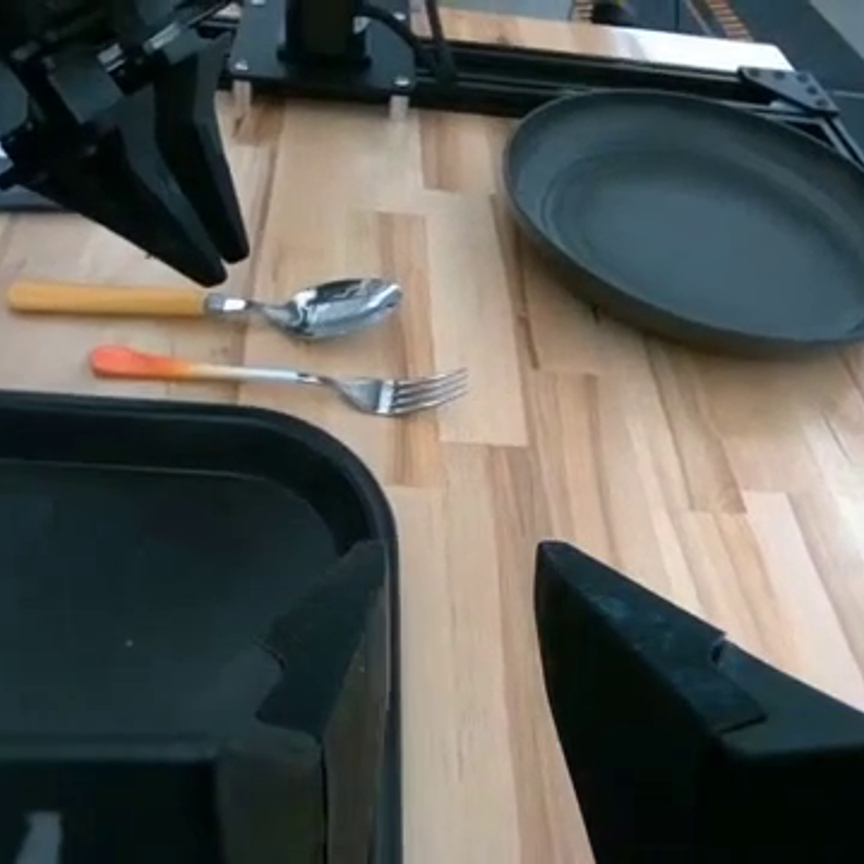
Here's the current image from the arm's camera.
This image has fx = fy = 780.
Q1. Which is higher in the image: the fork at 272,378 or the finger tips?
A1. the fork at 272,378

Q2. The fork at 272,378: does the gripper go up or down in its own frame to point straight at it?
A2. down

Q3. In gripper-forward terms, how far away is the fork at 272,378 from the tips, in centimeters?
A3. 25.4

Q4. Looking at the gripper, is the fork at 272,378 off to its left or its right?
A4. left

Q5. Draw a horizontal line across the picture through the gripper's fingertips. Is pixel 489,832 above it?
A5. no

